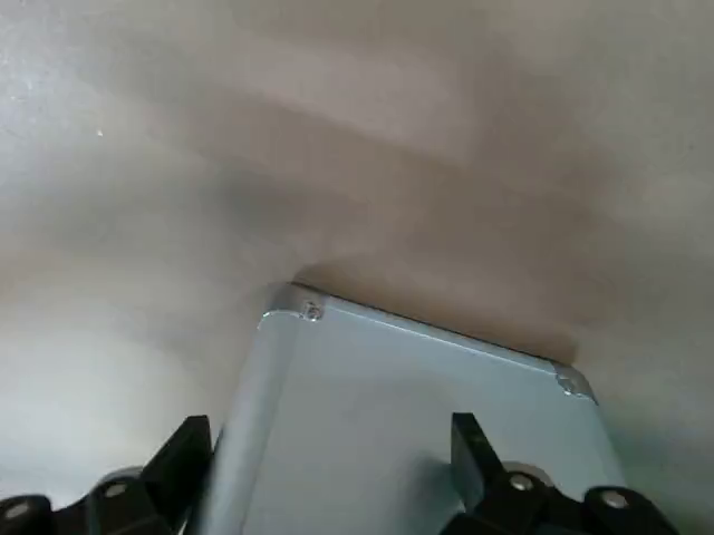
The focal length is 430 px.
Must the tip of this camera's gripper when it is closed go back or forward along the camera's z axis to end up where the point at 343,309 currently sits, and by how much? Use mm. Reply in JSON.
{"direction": "forward", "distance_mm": 33}

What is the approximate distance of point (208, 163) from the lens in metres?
0.17

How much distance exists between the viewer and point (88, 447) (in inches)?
12.43

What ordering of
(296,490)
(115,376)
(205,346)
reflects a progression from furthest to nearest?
(115,376), (205,346), (296,490)

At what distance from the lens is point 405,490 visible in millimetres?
138

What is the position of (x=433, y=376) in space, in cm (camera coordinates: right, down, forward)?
(3.1, 4.4, 17.7)

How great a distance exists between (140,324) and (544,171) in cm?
20.6

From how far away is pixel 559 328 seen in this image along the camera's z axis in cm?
20.2

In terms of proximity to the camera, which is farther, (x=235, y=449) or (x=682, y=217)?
(x=682, y=217)

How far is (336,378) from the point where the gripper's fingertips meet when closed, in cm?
1.5

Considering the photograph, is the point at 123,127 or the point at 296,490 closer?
the point at 296,490

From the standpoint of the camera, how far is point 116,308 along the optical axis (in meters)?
0.22

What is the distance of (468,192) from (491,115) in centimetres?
2.9

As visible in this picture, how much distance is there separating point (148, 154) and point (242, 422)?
0.11m

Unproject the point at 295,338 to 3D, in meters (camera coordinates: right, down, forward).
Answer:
(-0.025, 0.027, 0.169)

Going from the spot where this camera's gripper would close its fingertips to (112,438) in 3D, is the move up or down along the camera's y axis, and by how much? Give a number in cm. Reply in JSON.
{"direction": "down", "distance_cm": 6.6}

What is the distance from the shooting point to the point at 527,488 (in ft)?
0.31

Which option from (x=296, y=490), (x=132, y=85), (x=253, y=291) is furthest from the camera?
(x=253, y=291)

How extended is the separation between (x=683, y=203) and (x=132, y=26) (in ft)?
0.66

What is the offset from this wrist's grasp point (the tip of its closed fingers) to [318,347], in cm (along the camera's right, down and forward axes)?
(-0.7, -2.4, 1.4)

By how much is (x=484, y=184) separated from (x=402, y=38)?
59 millimetres

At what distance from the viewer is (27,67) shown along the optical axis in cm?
14.8

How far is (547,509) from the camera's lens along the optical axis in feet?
0.30

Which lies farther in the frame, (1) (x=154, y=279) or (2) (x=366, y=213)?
(1) (x=154, y=279)

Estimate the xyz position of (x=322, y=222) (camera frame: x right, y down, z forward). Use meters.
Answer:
(-0.015, -0.019, 0.177)

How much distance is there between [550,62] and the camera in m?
0.13

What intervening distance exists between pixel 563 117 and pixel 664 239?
0.227 feet
